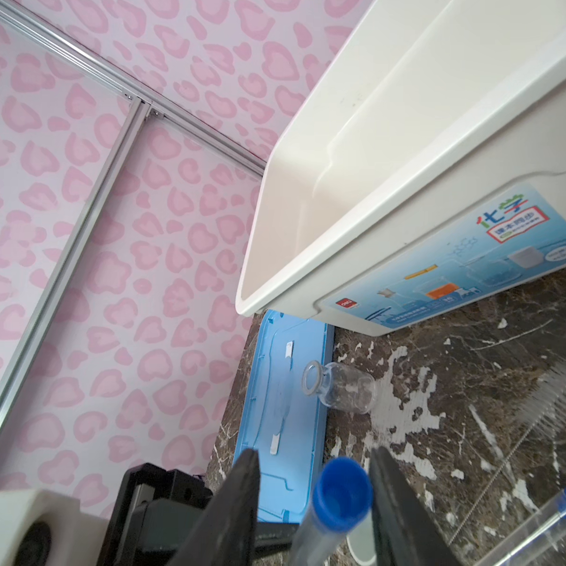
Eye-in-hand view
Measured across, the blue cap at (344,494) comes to 15 mm.
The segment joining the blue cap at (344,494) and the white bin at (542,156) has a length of 162 mm.
